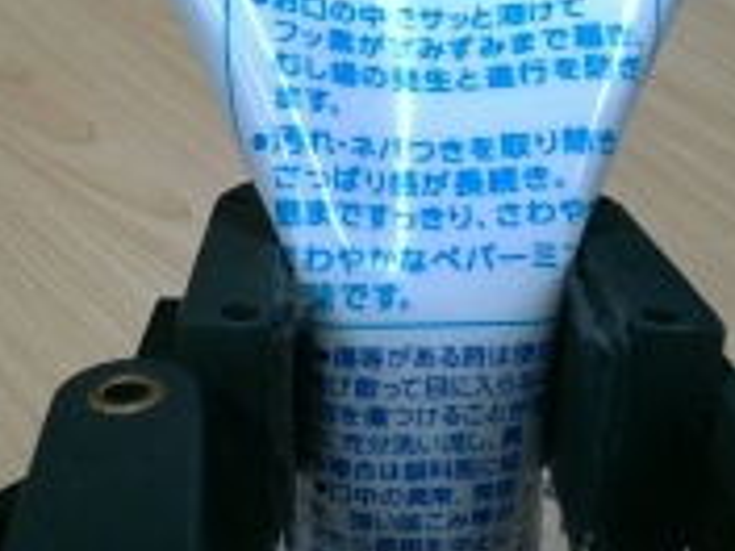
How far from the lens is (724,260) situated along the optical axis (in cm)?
28.0

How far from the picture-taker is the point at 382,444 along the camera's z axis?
0.09m

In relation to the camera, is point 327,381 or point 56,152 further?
point 56,152

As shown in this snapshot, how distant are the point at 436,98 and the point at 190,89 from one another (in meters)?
0.25

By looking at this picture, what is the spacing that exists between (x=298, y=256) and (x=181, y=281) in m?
0.20

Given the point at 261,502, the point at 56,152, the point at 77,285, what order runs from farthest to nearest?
1. the point at 56,152
2. the point at 77,285
3. the point at 261,502

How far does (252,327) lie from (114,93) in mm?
267

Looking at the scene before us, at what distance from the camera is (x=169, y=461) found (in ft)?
0.21

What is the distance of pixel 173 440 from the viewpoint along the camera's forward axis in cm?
6.6

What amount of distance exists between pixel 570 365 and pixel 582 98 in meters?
0.03

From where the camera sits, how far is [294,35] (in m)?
0.08

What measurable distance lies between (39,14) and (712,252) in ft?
0.85

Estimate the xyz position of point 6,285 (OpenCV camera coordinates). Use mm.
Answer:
(-110, 3, 274)

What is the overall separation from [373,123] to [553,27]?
0.059ft

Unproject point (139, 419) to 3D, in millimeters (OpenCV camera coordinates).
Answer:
(-17, 11, 68)

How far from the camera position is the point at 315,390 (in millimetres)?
88

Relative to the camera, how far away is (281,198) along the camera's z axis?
0.09 m

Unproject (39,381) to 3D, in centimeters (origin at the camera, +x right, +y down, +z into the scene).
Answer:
(-9.3, 3.0, 25.6)

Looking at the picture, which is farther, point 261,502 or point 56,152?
point 56,152

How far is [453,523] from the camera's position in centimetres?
8.8

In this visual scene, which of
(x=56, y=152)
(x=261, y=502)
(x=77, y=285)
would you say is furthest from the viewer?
(x=56, y=152)

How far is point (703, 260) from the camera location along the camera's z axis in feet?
0.92

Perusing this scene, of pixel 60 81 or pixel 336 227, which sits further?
pixel 60 81
